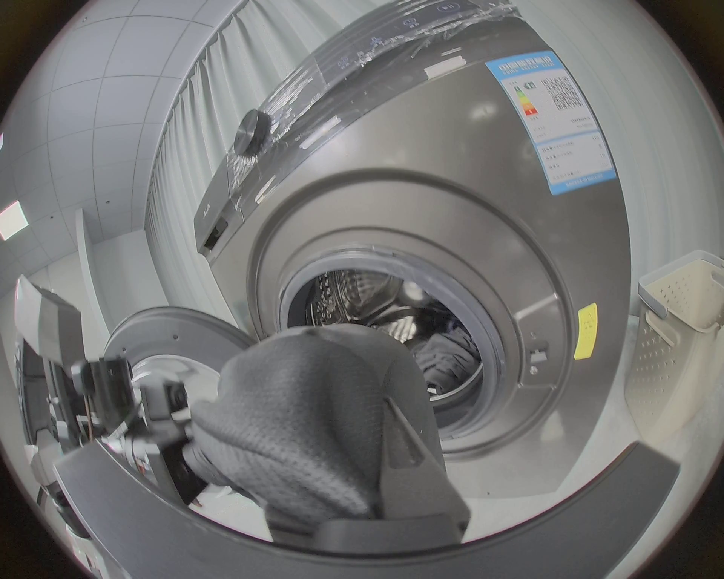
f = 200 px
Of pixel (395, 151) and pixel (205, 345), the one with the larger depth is pixel (205, 345).
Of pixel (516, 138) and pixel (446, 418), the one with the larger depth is pixel (446, 418).
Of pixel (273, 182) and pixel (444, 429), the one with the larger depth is pixel (444, 429).
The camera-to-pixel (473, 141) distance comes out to 0.11m.
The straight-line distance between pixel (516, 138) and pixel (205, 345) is 0.46m.
